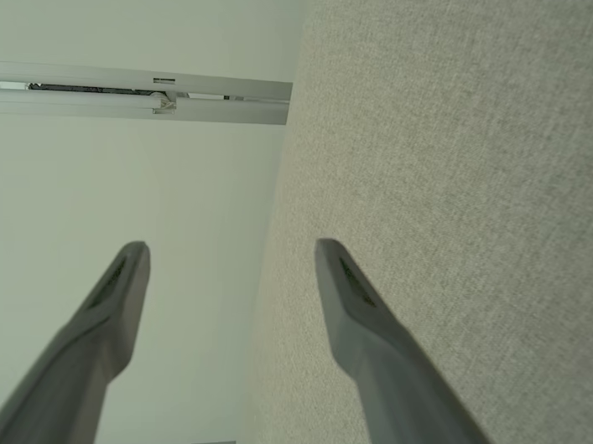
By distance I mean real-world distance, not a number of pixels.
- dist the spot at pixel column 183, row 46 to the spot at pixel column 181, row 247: 38.7 cm
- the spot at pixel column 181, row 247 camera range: 82.1 cm
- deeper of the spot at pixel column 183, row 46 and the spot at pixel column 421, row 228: The spot at pixel column 183, row 46
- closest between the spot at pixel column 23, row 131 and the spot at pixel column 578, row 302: The spot at pixel column 578, row 302
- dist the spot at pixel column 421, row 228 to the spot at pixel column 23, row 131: 67.8 cm
